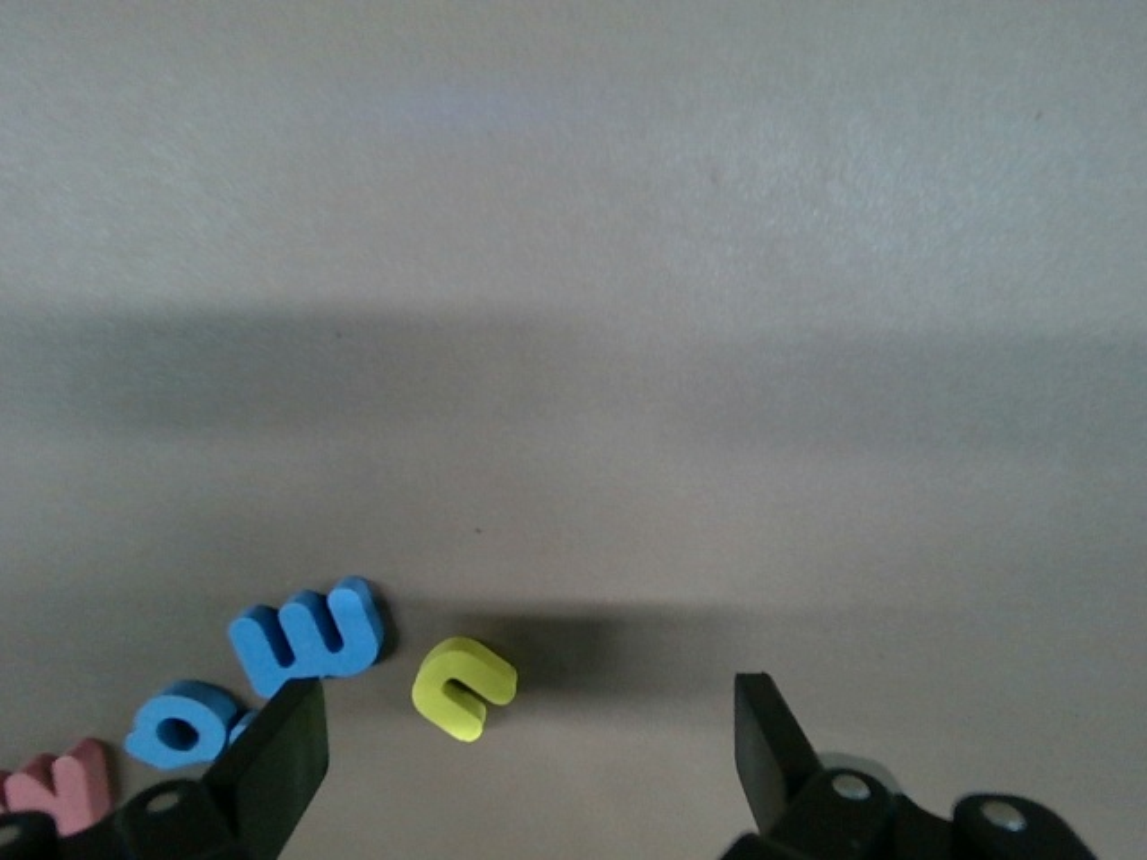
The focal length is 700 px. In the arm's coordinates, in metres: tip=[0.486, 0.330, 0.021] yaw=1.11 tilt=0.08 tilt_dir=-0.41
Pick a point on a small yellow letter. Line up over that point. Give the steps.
Small yellow letter: pixel (466, 687)
Going straight down, the gripper lands at: (536, 631)
Gap right in the image ≈ -0.020 m
Gap up in the image ≈ -0.016 m
Image right, in the arm's axes = (cos(yaw), sin(yaw)) = (cos(1.11), sin(1.11)) = (0.445, 0.896)
Image up, in the arm's axes = (-sin(yaw), cos(yaw)) = (-0.896, 0.445)
Move = gap right · image right + gap up · image up = -0.020 · (0.445, 0.896) + (-0.016) · (-0.896, 0.445) = (0.005, -0.025) m
New position = tip + move = (0.486, 0.330) + (0.005, -0.025) = (0.491, 0.305) m
Length of the move = √(0.005² + (-0.025)²) = 0.025 m
Lined up before moving (within 0.02 m)? 0.025 ≥ 0.02, so no
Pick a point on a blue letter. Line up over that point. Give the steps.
Blue letter: pixel (310, 638)
Going straight down, the gripper lands at: (536, 631)
Gap right in the image ≈ -0.059 m
Gap up in the image ≈ 0.003 m
Image right, in the arm's axes = (cos(yaw), sin(yaw)) = (cos(1.11), sin(1.11)) = (0.445, 0.896)
Image up, in the arm's axes = (-sin(yaw), cos(yaw)) = (-0.896, 0.445)
Move = gap right · image right + gap up · image up = -0.059 · (0.445, 0.896) + 0.003 · (-0.896, 0.445) = (-0.029, -0.052) m
New position = tip + move = (0.486, 0.330) + (-0.029, -0.052) = (0.457, 0.278) m
Length of the move = √((-0.029)² + (-0.052)²) = 0.060 m
Lined up before moving (within 0.02 m)? 0.060 ≥ 0.02, so no
